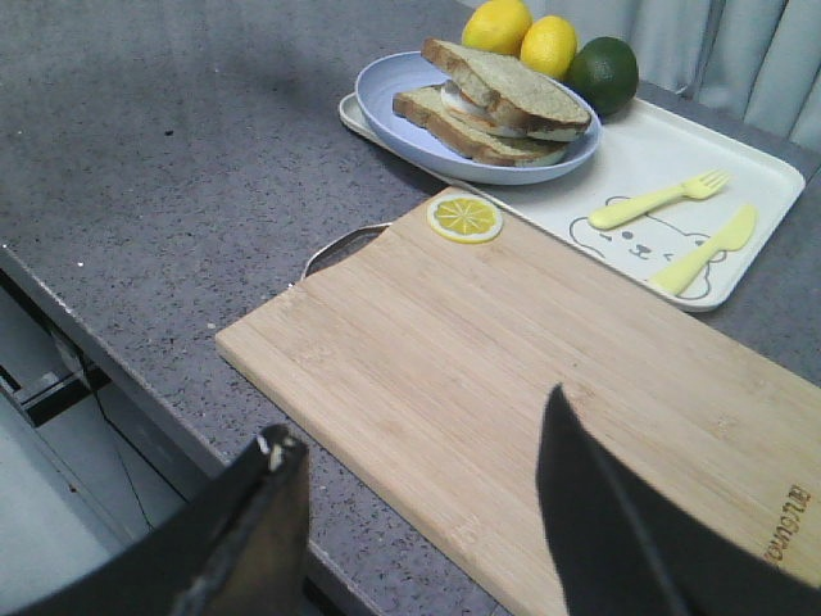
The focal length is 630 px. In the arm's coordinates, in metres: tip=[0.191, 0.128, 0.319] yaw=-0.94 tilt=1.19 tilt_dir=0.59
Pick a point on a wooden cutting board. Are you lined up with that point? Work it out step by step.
Wooden cutting board: at (513, 386)
Going straight down, the gripper lands: below the image
Gap right in the image ≈ 0.076 m
Gap up in the image ≈ 0.175 m
Image right, in the arm's axes = (cos(yaw), sin(yaw)) = (cos(-0.94), sin(-0.94)) = (0.590, -0.808)
Image up, in the arm's axes = (-sin(yaw), cos(yaw)) = (0.808, 0.590)
Move = gap right × image right + gap up × image up = 0.076 × (0.590, -0.808) + 0.175 × (0.808, 0.590) = (0.186, 0.042) m
Goal = tip + move = (0.191, 0.128) + (0.186, 0.042) = (0.377, 0.170) m
Length of the move = √(0.186² + 0.042²) = 0.191 m
Lined up (within 0.02 m)? 0.191 ≥ 0.02, so no
